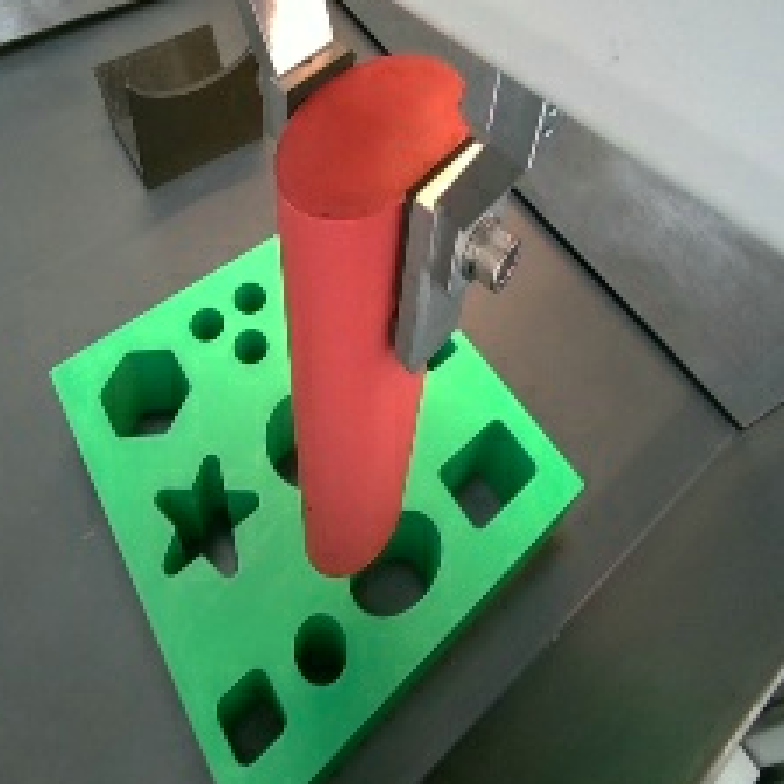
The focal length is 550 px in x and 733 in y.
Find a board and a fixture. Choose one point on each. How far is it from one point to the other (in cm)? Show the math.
Board: pixel (138, 386), depth ≈ 36.0 cm
Fixture: pixel (180, 106), depth ≈ 45.8 cm
Gap in the image plane ≈ 17.7 cm
Depth gap = 45.8 − 36.0 = 9.8 cm
Straight-line distance = √(gap in the image plane² + depth gap²) = √(17.7² + 9.8²) = 20.2 cm
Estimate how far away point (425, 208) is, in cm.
11.4
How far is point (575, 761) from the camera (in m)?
0.213
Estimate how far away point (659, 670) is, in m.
0.224
